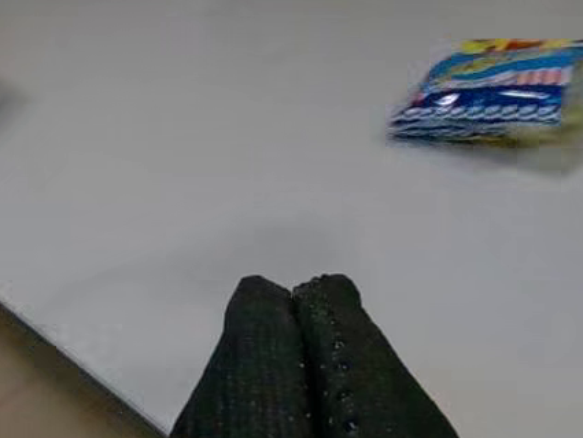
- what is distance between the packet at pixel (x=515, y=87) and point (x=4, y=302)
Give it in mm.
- In the real scene, the packet at pixel (x=515, y=87) and point (x=4, y=302) are separated by 257 mm, point to point.
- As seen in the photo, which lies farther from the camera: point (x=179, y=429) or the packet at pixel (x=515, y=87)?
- Of point (x=179, y=429) and the packet at pixel (x=515, y=87), the more remote from the camera is the packet at pixel (x=515, y=87).
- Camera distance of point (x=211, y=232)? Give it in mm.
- Along the camera's viewing axis, point (x=211, y=232) is 228 mm out.
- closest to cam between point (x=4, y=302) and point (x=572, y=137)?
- Between point (x=4, y=302) and point (x=572, y=137), the one that comes first in depth is point (x=4, y=302).
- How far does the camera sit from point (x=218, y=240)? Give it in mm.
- The camera is separated from point (x=218, y=240) by 223 mm.
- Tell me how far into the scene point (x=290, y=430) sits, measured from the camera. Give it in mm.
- Along the camera's viewing axis, point (x=290, y=430) is 59 mm out.
